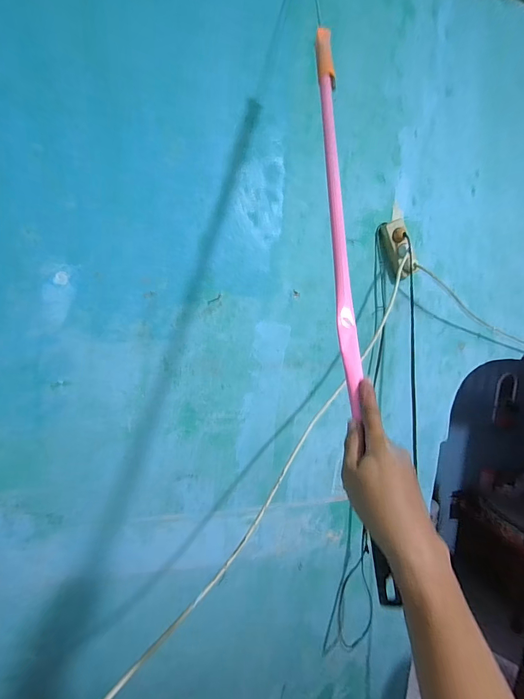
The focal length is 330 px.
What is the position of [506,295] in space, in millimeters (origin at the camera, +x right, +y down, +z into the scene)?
(808, -179, 1101)

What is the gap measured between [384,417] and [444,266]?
1.638ft

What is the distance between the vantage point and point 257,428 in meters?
0.932

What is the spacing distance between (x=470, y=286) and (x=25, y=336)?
49.49 inches

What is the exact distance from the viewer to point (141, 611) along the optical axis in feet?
3.033

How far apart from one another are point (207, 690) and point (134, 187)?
141.5 cm

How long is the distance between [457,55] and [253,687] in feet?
6.598

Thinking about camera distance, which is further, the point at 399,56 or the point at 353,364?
the point at 399,56

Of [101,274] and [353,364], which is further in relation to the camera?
[101,274]

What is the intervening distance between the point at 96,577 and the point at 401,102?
152.9 cm

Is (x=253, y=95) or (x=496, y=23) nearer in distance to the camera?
(x=253, y=95)

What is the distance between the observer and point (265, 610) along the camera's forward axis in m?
1.036

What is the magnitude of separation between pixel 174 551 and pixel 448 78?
5.102ft

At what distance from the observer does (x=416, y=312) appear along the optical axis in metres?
1.016

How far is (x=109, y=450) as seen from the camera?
2.737 ft

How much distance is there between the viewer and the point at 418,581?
0.862ft

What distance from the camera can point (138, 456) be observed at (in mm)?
854

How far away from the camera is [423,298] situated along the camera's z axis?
1.006 m

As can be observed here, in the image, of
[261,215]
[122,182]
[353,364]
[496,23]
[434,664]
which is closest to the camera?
[434,664]

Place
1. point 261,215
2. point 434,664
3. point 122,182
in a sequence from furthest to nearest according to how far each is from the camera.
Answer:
point 261,215
point 122,182
point 434,664

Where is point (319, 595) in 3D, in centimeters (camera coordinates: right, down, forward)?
(19.0, 81.0, 109.5)

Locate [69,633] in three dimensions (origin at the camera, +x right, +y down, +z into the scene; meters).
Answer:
(-0.494, 0.727, 0.853)

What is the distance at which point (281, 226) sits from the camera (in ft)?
2.908
